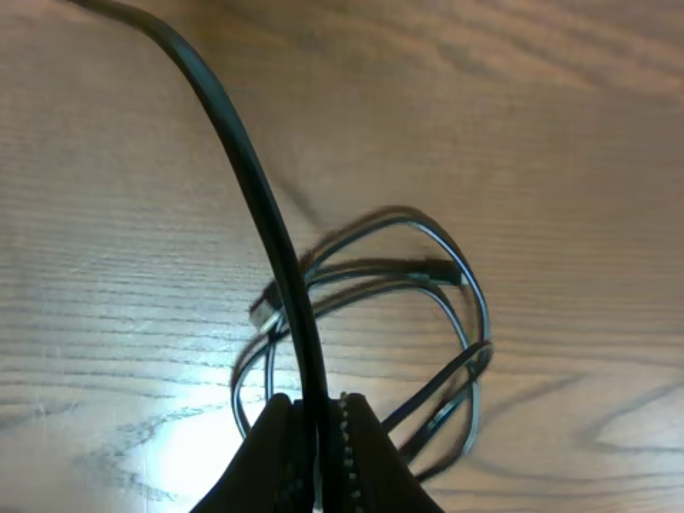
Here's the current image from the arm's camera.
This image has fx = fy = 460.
Question: I'd like to know the distance between the spot at pixel (208,178) and the spot at pixel (630,26). (in millimeters) Number only.
Answer: 258

Question: Is the spot at pixel (342,465) less than 160mm out from the lens? (yes/no)
Answer: Yes

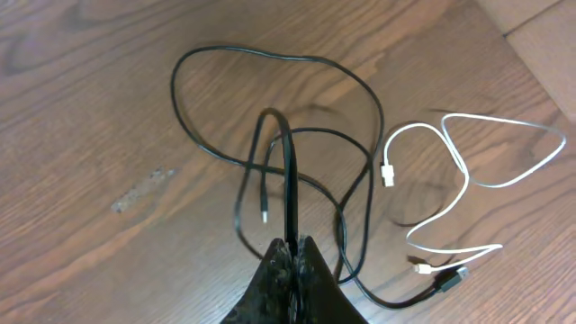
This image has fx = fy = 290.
Question: I'd like to know the distance between the spot at pixel (393,63) and the spot at pixel (274,119). (in millimeters) Number only.
Answer: 175

Question: Is the spot at pixel (274,119) less than 600mm out from the lens? (yes/no)
Answer: Yes

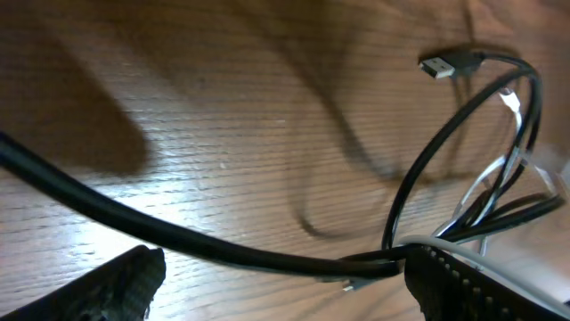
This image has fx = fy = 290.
Question: I'd like to know the distance between the spot at pixel (360,43) and the spot at pixel (446,22). (in millimeters) Number only.
Answer: 58

Question: Is the spot at pixel (180,263) less than 300mm out from the lens? (yes/no)
Answer: Yes

